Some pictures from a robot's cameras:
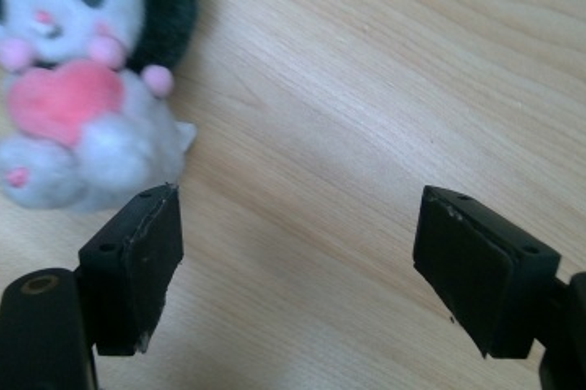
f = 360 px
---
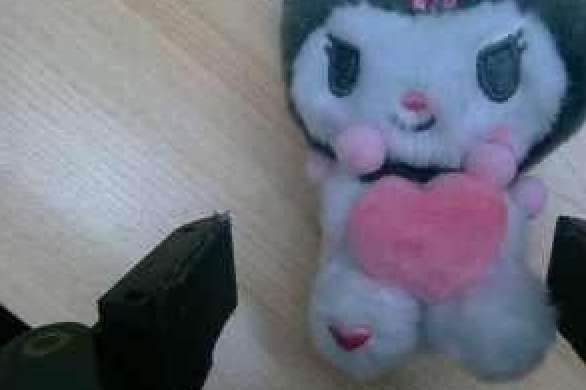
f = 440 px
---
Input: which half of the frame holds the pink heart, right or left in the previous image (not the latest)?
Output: left
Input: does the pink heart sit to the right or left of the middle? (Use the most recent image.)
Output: right
